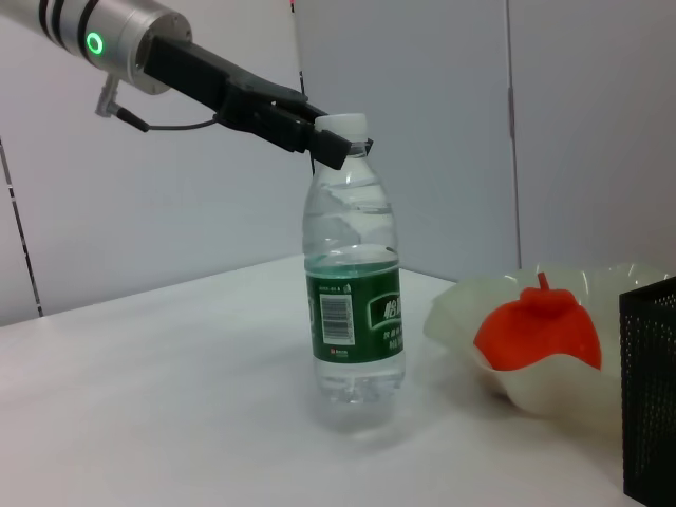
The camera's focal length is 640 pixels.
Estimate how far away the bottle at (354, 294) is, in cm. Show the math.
Actual span ≈ 18.5 cm
Endpoints: (337, 115), (365, 403)
Span in pixels = √((365 − 337)² + (403 − 115)²) = 289 px
Depth = focal length × actual span ÷ span in pixels = 640 × 18.5 ÷ 289 = 41.0 cm
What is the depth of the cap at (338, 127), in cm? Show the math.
Actual span ≈ 3.3 cm
Endpoints: (315, 127), (367, 127)
Span in pixels = 367 − 315 = 52 px
Depth = focal length × actual span ÷ span in pixels = 640 × 3.3 ÷ 52 = 40.6 cm
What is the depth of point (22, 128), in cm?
77.1
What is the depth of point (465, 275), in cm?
71.9
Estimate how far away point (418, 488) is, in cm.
36.1
